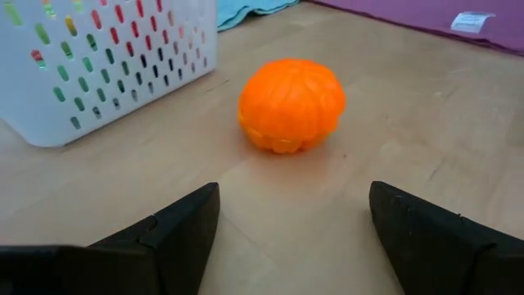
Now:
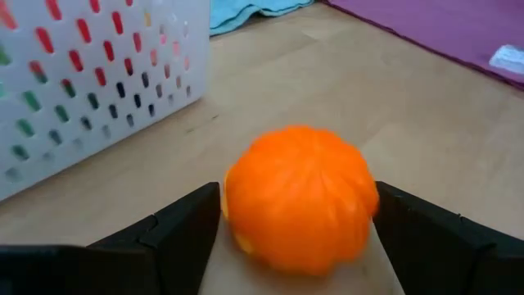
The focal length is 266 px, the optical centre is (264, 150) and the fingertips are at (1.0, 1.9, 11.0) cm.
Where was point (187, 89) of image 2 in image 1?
[191, 66]
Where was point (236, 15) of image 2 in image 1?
[235, 16]
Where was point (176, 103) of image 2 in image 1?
[184, 77]
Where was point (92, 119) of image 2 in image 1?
[124, 83]
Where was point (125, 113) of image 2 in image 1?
[147, 81]
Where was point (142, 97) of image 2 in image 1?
[158, 69]
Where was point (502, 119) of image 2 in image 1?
[459, 65]
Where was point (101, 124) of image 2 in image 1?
[131, 89]
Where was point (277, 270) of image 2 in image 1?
[279, 153]
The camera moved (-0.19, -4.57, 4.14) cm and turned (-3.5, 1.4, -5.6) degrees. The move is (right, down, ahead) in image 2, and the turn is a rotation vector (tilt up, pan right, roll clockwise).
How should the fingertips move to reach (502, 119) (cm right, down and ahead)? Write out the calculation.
Same point in image 1: (459, 65)
Lens distortion: small
With the camera's turn undone = (459, 65) rotated by (3.5, -1.4, 5.6) degrees = (461, 68)
Shift in y = 68 − 119 = -51 px
Pixels from centre = 68 − 150 = -82 px
Depth = (focal length × move down − pixels from centre × move ahead) ÷ shift = (266 × (-4.57) − (-82) × 4.14) ÷ (-51) = (-1215.62 − (-339.48)) ÷ (-51) = -876.14 ÷ (-51) = 17.2 cm
Right of the camera ≈ 15.6 cm
Down from the camera ≈ -2.1 cm
Offset = (right, down, depth) − fingertips = (15.6, -2.1, 17.2) − (1.0, 1.9, 11.0) = (14.6, -4.0, 6.2) cm
Is that point where the fingertips would close? no
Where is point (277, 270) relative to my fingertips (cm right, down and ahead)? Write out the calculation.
Same point in image 1: (279, 153)
Lens distortion: small
With the camera's turn undone = (279, 153) rotated by (3.5, -1.4, 5.6) degrees = (273, 138)
Shift in y = 138 − 270 = -132 px
Pixels from centre = 138 − 150 = -12 px
Depth = (focal length × move down − pixels from centre × move ahead) ÷ shift = (266 × (-4.57) − (-12) × 4.14) ÷ (-132) = (-1215.62 − (-49.68)) ÷ (-132) = -1165.94 ÷ (-132) = 8.8 cm
Right of the camera = (x − centre x) × depth ÷ focal length = (277 − 264) × 8.8 ÷ 266 = 0.4 cm
Down from the camera = (y − centre y) × depth ÷ focal length = (270 − 150) × 8.8 ÷ 266 = 4.0 cm
Offset = (right, down, depth) − fingertips = (0.4, 4.0, 8.8) − (1.0, 1.9, 11.0) = (-0.6, 2.1, -2.2) cm
Is that point where the fingertips would close? maybe
